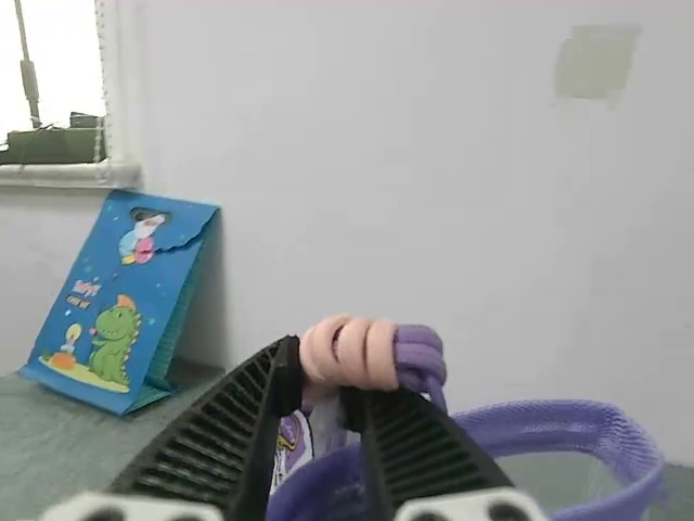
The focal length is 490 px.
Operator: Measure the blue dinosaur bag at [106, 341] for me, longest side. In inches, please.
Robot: 10.3 in
